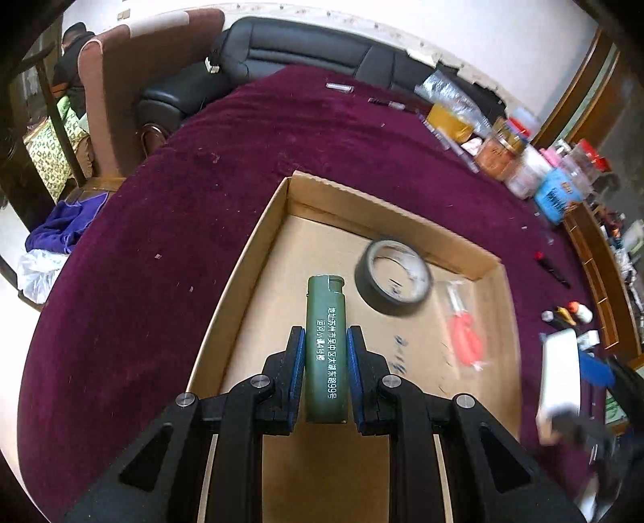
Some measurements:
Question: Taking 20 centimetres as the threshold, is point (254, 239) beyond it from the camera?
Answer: nope

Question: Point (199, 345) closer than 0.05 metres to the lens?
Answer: nope

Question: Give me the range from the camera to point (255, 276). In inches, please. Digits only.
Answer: 5.7

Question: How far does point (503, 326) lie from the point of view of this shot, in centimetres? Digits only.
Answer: 16.2

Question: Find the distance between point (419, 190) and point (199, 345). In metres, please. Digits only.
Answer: 0.267

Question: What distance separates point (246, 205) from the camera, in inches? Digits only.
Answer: 7.1

